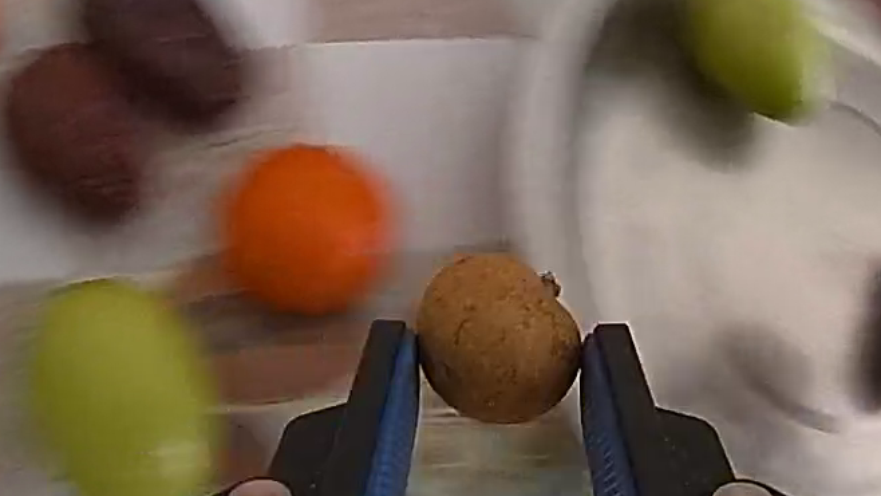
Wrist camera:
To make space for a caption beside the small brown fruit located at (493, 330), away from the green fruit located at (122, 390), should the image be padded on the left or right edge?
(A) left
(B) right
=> (B)
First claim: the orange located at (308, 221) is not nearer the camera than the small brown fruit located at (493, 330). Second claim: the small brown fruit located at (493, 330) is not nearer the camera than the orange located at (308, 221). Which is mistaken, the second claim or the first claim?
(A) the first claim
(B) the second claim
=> (B)
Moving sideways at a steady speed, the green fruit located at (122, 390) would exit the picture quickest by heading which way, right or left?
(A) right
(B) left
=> (B)
